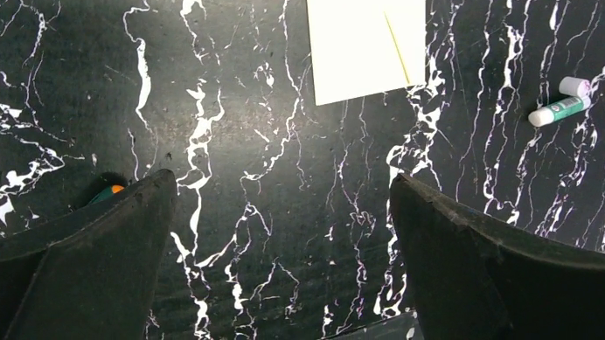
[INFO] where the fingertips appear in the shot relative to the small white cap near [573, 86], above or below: below
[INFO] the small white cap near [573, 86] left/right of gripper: right
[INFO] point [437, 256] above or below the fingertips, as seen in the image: below
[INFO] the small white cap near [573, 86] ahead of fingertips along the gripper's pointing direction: 224 mm
